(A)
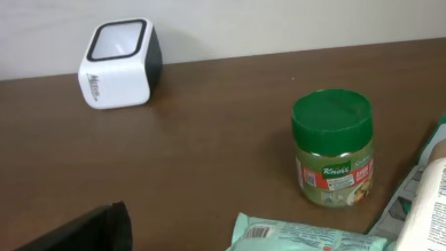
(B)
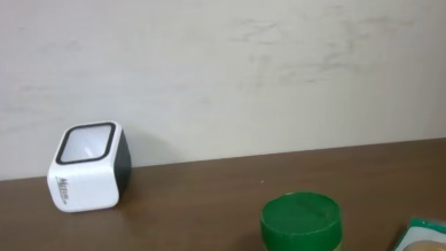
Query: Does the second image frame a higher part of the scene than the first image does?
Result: yes
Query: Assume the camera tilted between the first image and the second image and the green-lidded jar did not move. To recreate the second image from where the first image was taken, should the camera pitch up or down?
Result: up
